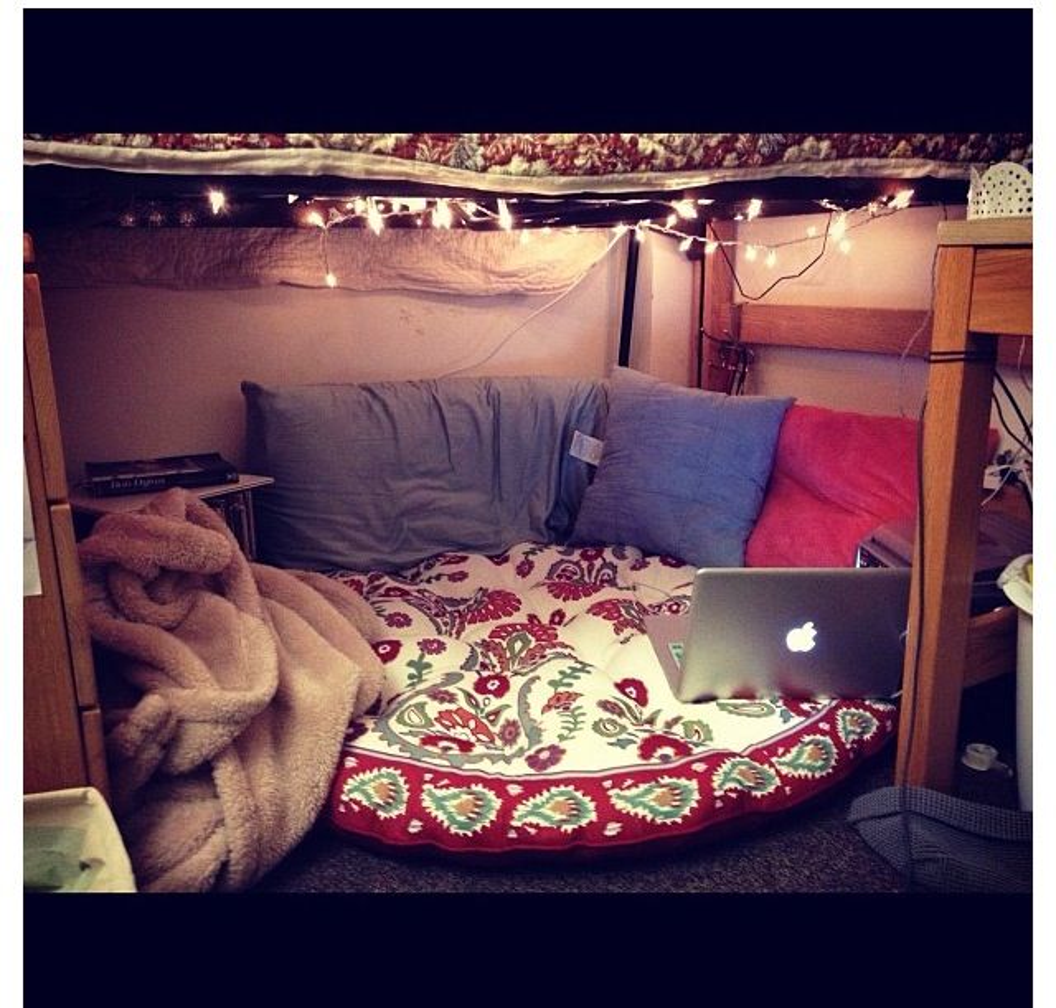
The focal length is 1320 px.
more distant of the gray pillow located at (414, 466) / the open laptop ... The gray pillow.
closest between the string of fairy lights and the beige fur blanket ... The beige fur blanket.
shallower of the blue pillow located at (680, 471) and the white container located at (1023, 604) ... The white container.
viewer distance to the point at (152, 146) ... 1.6 m.
